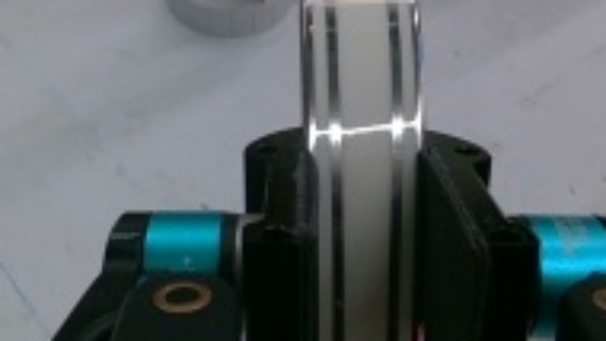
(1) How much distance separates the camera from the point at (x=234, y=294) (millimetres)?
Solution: approx. 74 mm
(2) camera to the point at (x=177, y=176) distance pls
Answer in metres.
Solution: approx. 0.261 m
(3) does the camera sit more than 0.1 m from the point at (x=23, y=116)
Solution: yes
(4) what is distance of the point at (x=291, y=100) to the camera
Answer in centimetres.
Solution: approx. 29.1 cm
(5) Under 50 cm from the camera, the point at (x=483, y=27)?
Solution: yes
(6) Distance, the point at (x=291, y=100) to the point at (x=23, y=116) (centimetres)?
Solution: approx. 10.8 cm
